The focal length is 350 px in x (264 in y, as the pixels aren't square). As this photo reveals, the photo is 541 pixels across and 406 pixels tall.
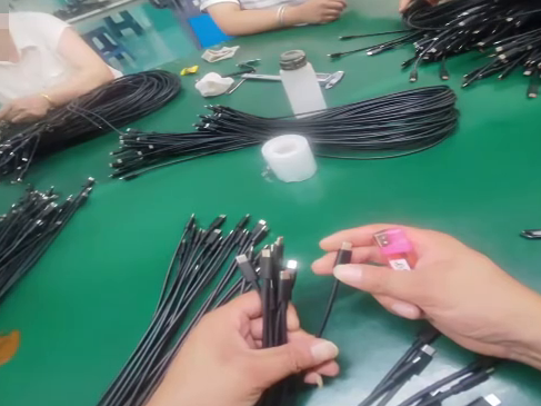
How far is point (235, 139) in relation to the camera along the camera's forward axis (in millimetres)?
560

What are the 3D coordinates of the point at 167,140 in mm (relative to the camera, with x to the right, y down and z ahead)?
(-183, -147, 613)

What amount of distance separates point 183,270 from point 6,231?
306 mm

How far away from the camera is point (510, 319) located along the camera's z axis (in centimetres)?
20.5

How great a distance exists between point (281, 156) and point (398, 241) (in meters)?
0.232

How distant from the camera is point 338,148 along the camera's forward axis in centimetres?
47.1

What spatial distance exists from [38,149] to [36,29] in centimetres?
54.1

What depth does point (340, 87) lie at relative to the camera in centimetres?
68.1

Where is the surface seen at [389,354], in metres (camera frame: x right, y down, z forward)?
(0.096, 0.160, 0.298)

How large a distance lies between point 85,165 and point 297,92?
501mm

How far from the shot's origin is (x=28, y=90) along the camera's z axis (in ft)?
3.321

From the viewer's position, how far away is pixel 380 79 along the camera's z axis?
0.666m

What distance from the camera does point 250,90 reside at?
2.461ft

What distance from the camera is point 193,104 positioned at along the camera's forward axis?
2.642 feet

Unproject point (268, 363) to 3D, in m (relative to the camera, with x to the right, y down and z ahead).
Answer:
(-0.001, 0.137, 0.241)

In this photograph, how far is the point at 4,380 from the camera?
39.6cm

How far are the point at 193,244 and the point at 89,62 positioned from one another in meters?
0.917
